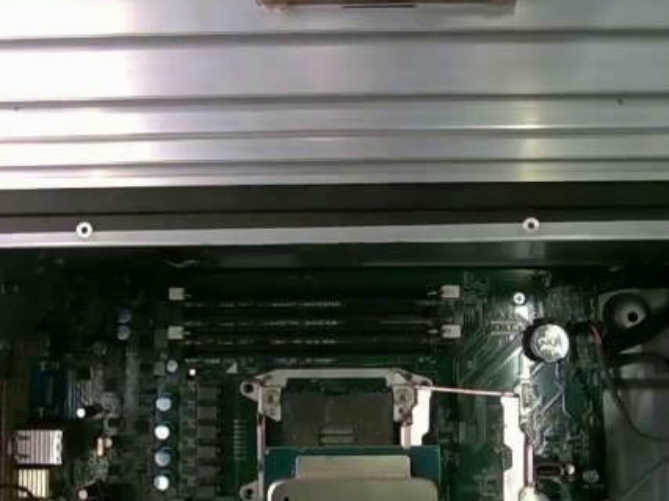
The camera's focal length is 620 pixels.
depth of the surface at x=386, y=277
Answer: Maybe 33.8 cm.
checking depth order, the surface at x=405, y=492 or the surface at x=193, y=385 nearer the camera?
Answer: I'd say the surface at x=405, y=492.
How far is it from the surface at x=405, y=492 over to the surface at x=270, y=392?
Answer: I'd say 18.6 cm.
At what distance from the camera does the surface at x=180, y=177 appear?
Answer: 36.7 cm, roughly.
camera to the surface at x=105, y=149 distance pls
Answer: About 37.0 cm.
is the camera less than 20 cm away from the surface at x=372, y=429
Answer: no
